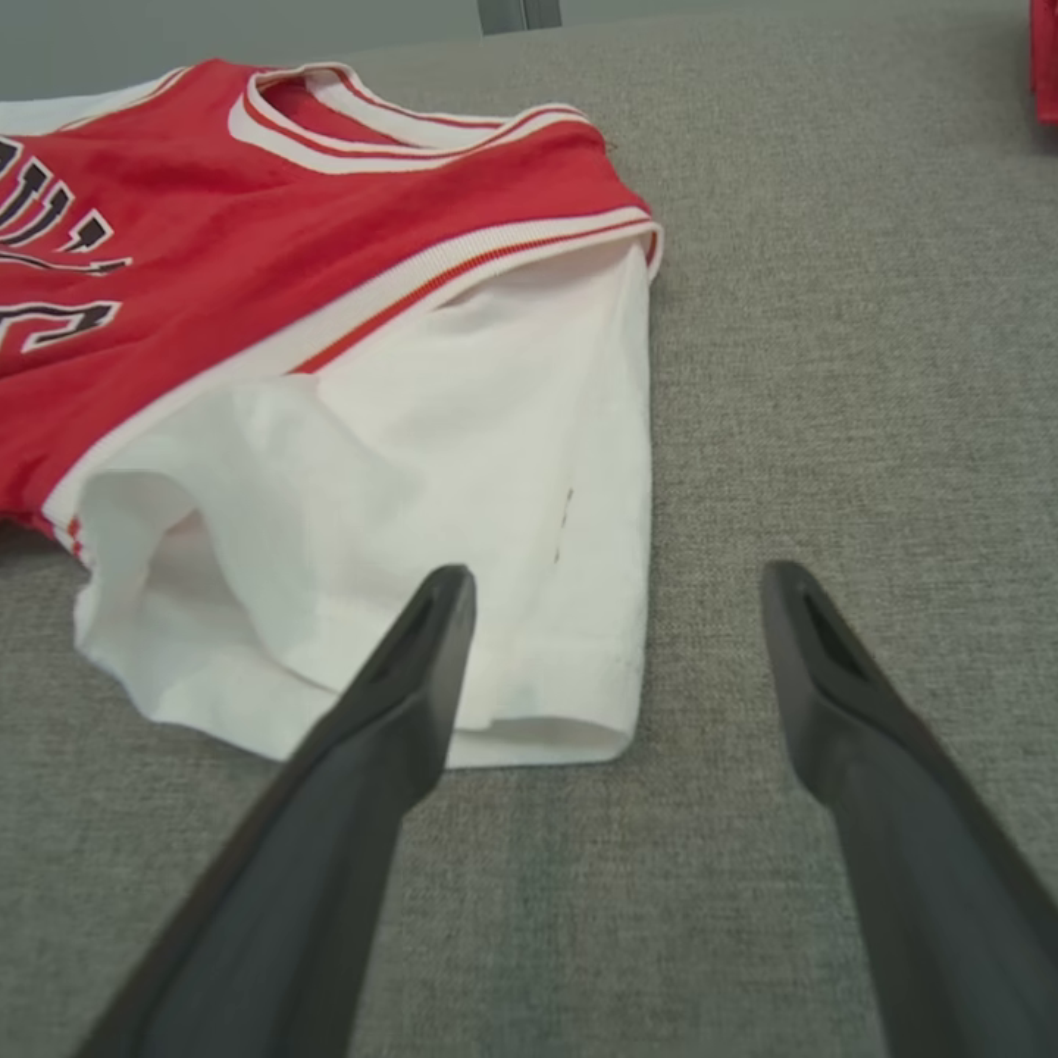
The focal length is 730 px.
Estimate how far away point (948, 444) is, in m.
0.15
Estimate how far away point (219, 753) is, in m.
0.14
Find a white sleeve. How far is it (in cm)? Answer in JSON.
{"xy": [274, 512], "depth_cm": 14.0}
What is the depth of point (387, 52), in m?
0.33
